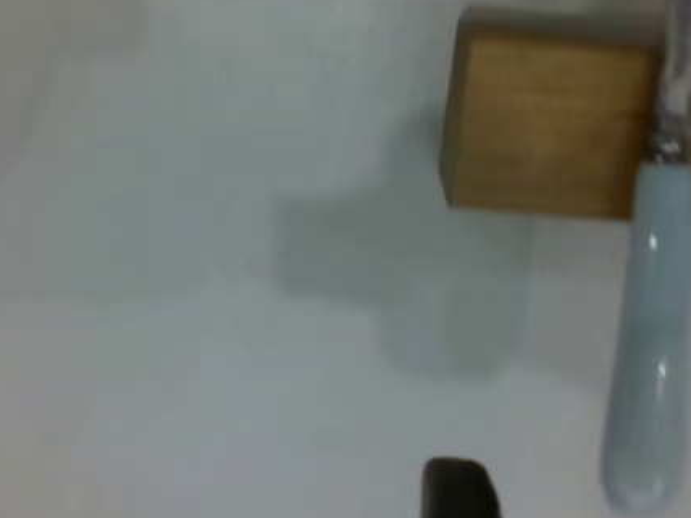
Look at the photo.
1. Estimate how far from the lens point <91, 367> is.
a) 50.0 centimetres
b) 14.0 centimetres
c) 21.4 centimetres
d) 32.7 centimetres
c
2. camera to point <498, 430> distance pls
a) 72.3 centimetres
b) 21.5 centimetres
c) 39.4 centimetres
b
3. Estimate how far from the lens point <617, 170> is.
a) 16.8 centimetres
b) 87.2 centimetres
c) 29.1 centimetres
d) 50.4 centimetres
a
4. I'd like the distance from the camera to point <322, 123>.
a) 11.4 centimetres
b) 6.5 centimetres
c) 3.8 centimetres
d) 19.8 centimetres
d
